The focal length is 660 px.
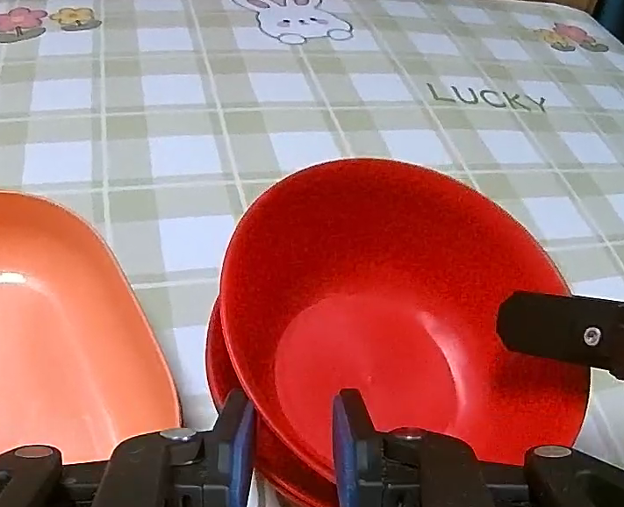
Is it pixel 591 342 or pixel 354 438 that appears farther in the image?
pixel 591 342

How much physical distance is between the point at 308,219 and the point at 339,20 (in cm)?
31.2

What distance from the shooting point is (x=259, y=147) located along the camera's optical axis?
13.72 inches

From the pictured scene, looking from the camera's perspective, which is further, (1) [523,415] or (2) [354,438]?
(1) [523,415]

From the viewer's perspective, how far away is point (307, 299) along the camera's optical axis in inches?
8.56

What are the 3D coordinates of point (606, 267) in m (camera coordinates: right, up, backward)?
(0.161, -0.008, -0.334)

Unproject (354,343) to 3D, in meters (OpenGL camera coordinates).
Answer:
(0.014, -0.030, -0.216)

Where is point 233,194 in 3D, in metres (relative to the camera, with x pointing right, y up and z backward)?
(-0.038, 0.029, -0.322)

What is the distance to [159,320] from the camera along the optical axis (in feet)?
0.863

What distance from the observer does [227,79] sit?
1.280 ft

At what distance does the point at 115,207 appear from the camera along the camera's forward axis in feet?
0.987

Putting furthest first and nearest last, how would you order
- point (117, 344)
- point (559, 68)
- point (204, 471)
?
point (559, 68), point (117, 344), point (204, 471)

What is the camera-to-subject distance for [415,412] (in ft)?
0.683

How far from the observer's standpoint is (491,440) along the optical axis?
19.6 centimetres

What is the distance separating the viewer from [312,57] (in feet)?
1.391

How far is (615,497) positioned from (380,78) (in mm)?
372

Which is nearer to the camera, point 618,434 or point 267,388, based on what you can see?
point 267,388

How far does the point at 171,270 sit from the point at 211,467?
185 millimetres

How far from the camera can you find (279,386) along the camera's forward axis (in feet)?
0.650

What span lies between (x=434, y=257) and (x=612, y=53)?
433 millimetres

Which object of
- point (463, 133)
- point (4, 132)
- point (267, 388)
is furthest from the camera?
point (463, 133)

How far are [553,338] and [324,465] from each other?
0.073m

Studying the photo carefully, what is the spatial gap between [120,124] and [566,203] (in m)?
0.257
